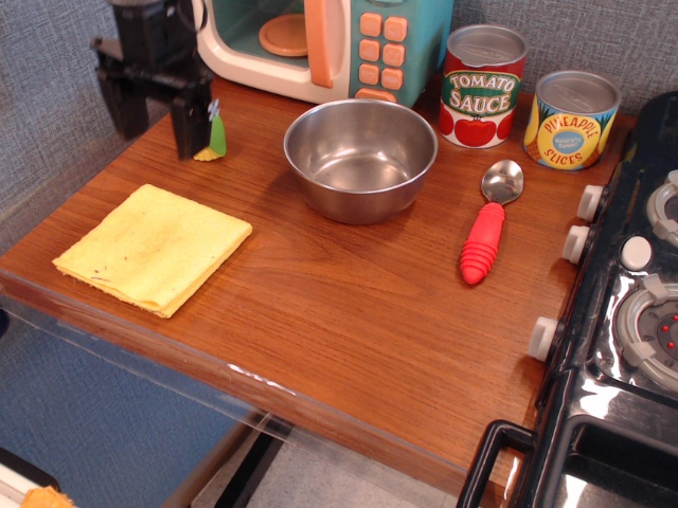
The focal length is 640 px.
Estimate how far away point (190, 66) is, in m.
0.426
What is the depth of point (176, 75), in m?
0.415
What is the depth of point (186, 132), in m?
0.434
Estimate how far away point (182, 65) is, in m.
0.426
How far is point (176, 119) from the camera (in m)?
0.431
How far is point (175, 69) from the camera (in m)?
0.422
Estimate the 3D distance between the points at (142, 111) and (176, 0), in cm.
9.8
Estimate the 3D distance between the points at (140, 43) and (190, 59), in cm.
3.4
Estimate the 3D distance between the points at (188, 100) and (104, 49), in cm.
7.6
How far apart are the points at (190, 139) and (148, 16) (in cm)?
8.1
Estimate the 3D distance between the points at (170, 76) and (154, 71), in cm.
1.2
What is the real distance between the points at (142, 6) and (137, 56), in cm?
3.9
